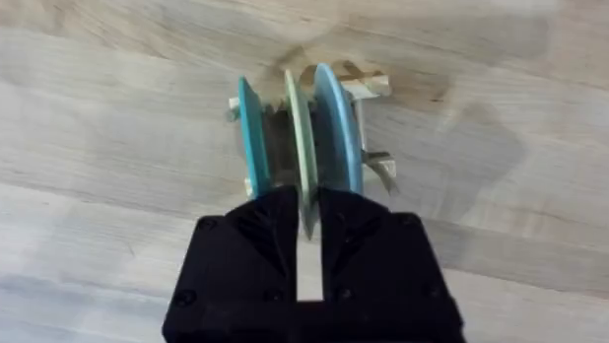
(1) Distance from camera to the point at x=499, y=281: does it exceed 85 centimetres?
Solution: no
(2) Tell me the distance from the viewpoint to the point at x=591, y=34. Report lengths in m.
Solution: 0.279 metres, roughly.
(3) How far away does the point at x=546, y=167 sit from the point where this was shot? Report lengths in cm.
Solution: About 30.8 centimetres.
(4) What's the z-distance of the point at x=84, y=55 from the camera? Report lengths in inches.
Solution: I'd estimate 11.5 inches.
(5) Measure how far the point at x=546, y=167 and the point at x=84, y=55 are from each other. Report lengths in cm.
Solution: About 39.7 centimetres, straight-line.
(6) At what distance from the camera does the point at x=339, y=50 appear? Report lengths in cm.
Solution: Looks like 28.6 centimetres.
